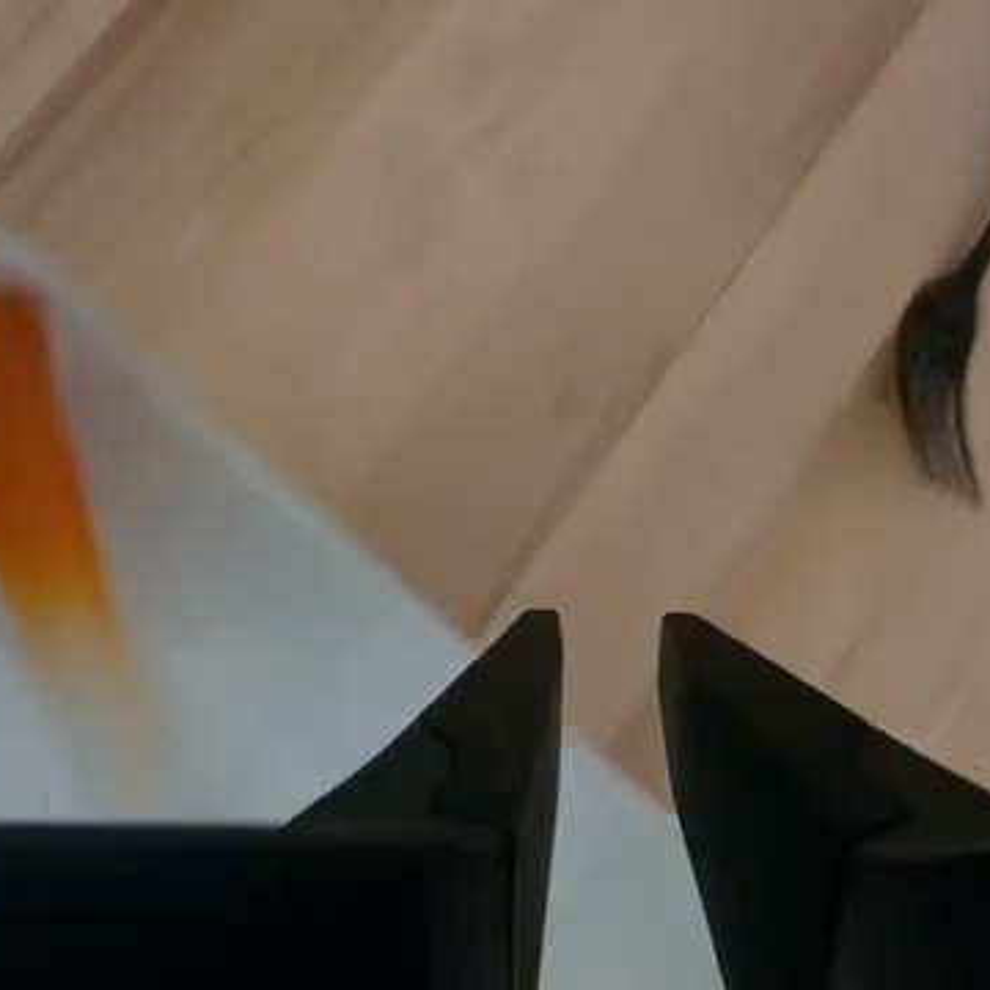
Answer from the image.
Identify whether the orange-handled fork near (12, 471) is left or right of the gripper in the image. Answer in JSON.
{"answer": "left"}
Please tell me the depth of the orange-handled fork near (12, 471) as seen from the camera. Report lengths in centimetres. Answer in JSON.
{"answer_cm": 17.3}
